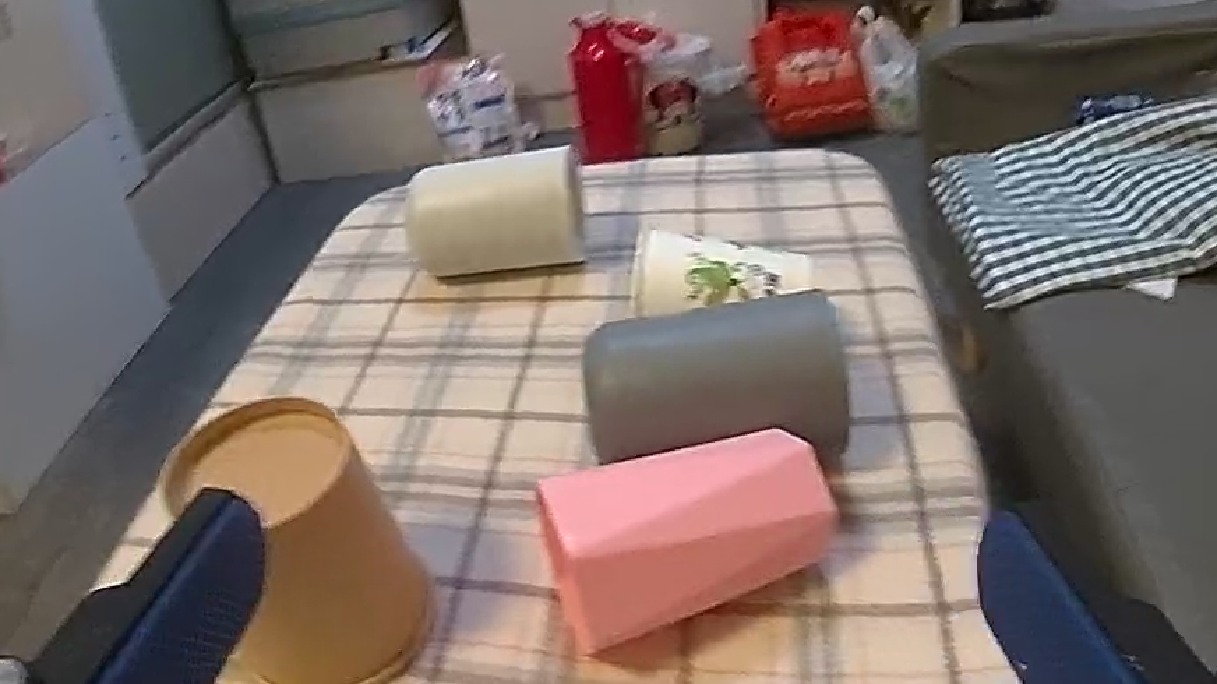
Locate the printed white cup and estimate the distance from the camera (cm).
(x=718, y=272), 39.0cm

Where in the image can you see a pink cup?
(x=690, y=552)

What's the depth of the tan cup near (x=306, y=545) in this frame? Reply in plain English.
Around 25.0cm.

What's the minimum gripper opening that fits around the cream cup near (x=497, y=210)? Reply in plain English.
Just about 6.9cm.

